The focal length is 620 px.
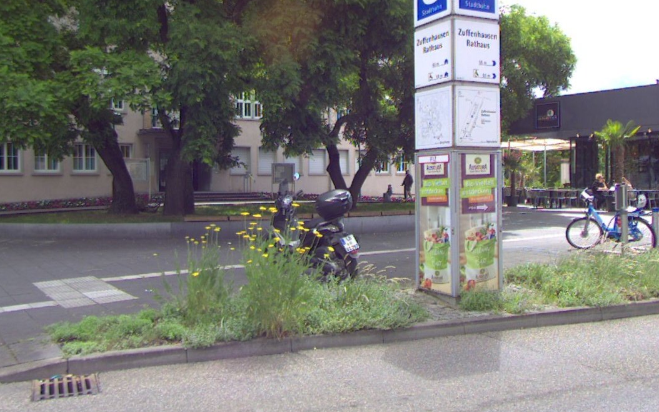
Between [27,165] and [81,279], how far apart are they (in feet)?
78.5

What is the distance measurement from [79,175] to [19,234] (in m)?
18.6

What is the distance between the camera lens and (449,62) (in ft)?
24.1

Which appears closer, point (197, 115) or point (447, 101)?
point (447, 101)

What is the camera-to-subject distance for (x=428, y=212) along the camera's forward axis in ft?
25.6

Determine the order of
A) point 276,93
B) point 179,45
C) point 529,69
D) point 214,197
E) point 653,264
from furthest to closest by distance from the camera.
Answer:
point 214,197 → point 529,69 → point 276,93 → point 179,45 → point 653,264

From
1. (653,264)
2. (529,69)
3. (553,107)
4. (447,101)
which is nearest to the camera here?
(447,101)

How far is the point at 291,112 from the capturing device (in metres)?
13.3

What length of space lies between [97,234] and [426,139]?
8746 mm

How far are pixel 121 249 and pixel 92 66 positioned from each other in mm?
3387

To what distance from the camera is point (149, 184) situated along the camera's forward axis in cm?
3344

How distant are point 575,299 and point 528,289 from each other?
0.57m

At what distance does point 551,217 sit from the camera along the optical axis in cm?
1963

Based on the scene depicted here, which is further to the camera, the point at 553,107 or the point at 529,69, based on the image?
the point at 553,107

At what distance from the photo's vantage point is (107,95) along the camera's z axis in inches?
423

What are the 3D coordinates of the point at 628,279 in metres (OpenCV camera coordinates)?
(3.93, 0.93, 8.52)

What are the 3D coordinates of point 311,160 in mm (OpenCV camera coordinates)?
(-1209, -2869, 40260)

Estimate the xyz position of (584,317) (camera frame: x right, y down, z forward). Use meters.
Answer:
(3.00, 1.26, 7.60)

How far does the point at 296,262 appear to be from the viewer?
5844 mm

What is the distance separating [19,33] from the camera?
11.7 meters

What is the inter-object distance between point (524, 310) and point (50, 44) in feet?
32.6

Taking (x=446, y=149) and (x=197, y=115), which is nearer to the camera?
(x=446, y=149)

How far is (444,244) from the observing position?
7.59m
